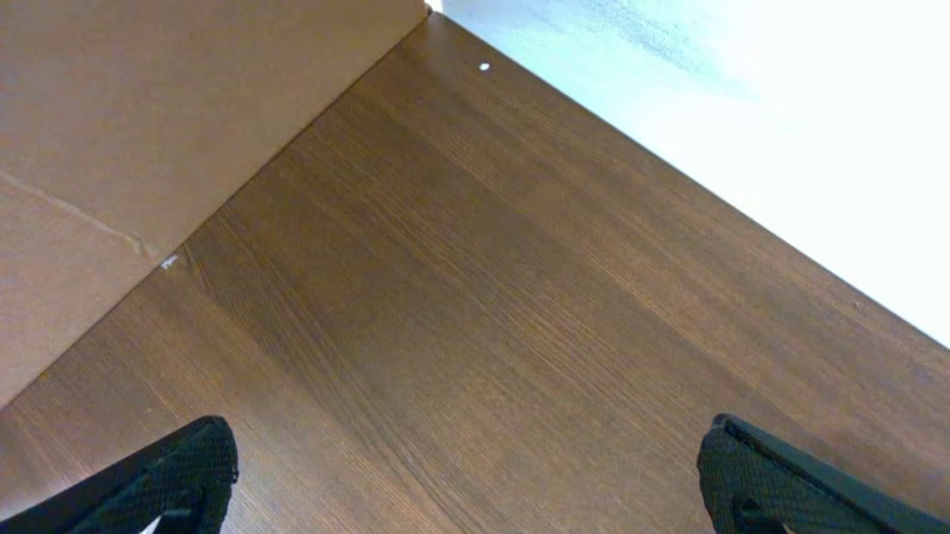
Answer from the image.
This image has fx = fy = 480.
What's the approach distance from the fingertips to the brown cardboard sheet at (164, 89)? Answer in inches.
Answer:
~14 in
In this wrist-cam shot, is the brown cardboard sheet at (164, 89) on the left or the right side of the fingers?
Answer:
left
